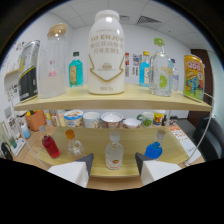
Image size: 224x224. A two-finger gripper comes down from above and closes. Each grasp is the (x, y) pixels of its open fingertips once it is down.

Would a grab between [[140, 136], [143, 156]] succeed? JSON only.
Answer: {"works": false, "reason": "misses"}

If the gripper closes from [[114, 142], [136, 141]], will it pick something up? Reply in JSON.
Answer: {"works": false, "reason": "finger_hits_object"}

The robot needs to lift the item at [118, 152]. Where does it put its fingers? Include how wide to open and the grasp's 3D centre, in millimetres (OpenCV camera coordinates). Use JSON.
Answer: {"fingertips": [[102, 146], [126, 146]], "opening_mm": 46, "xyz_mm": [5, 65, 158]}

